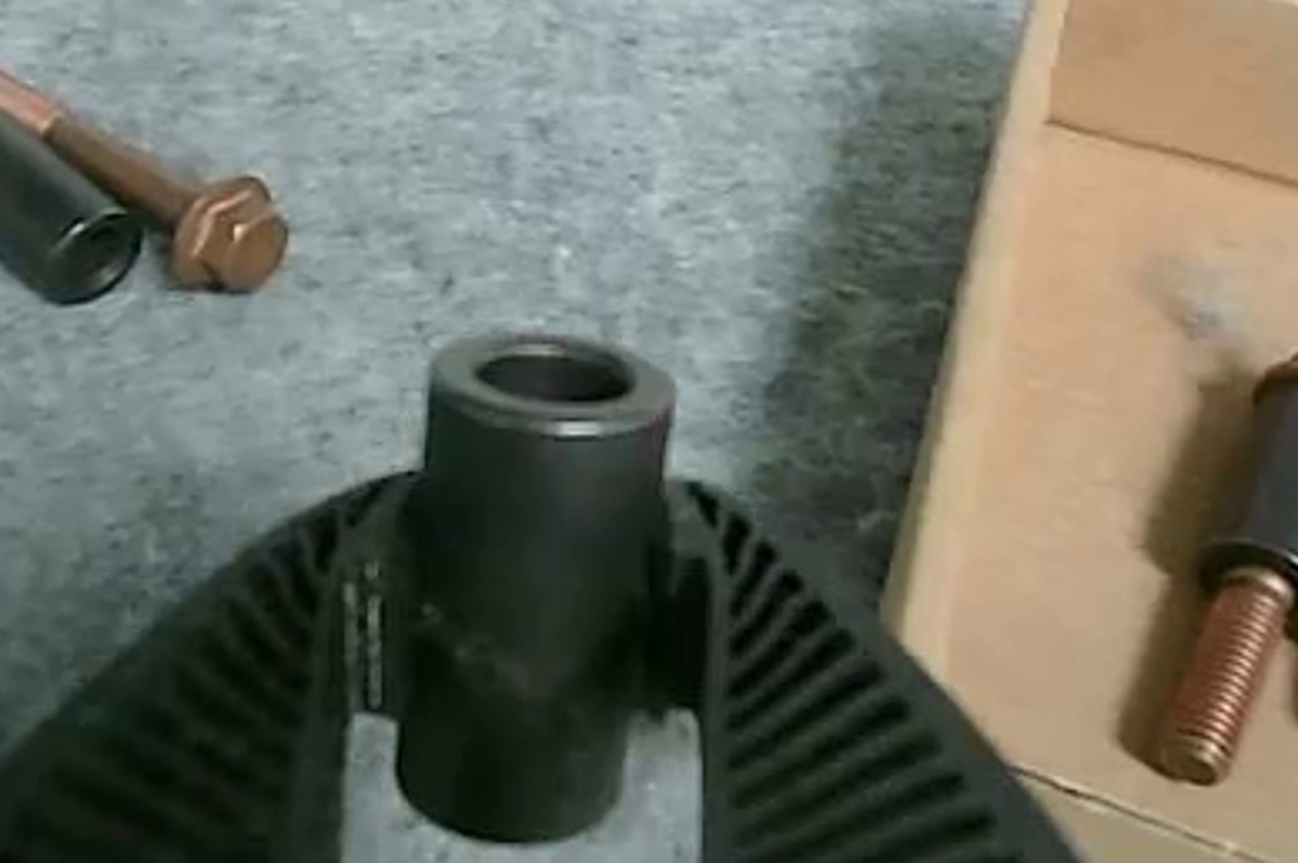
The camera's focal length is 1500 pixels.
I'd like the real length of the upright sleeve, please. 1.6 in or so.
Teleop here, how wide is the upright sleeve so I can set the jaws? 0.9 in
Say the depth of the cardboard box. Estimated at 10.4 in.
